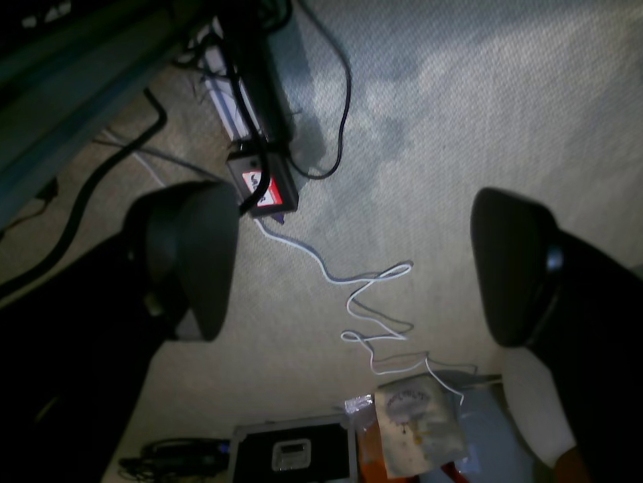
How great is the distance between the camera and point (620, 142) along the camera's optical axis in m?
0.68

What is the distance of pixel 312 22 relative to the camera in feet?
1.83

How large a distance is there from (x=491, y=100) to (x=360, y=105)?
0.23 meters

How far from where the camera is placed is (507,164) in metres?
0.72

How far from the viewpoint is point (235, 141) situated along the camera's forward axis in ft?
2.04

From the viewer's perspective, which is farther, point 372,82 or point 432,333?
point 432,333

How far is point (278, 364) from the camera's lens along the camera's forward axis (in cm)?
126.0

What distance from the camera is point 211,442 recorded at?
5.494 ft

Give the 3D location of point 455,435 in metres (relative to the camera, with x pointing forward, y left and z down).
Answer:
(1.203, -0.454, 0.655)

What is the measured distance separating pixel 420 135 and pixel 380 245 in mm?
292

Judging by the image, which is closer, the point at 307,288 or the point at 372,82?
the point at 372,82

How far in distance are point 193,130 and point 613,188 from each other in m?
0.88

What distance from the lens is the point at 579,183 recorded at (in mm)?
745

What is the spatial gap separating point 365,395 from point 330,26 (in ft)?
4.17

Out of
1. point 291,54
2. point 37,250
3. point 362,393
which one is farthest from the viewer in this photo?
point 362,393

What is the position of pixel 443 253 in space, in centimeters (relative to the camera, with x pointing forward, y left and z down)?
(89.6, -30.4, 2.9)

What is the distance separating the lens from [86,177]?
0.76 m

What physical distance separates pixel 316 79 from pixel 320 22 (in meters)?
0.09

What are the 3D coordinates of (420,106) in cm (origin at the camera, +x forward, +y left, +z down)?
(64.4, -17.8, -24.0)

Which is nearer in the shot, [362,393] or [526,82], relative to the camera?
[526,82]

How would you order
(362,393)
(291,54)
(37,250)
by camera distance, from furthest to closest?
(362,393) > (37,250) > (291,54)

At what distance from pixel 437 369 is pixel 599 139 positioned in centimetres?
90.3

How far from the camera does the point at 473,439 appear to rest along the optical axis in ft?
4.12
